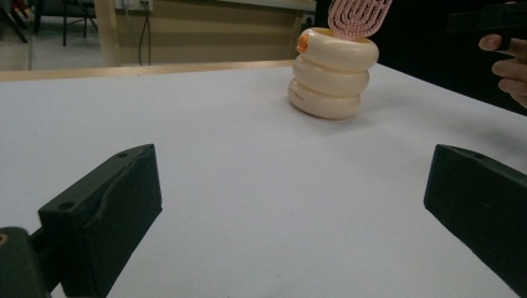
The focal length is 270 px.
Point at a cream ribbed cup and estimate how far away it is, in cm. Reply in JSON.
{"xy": [333, 77], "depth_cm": 32.6}
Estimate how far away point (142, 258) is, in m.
0.158
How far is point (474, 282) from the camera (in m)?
0.180
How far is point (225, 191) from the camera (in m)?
0.216
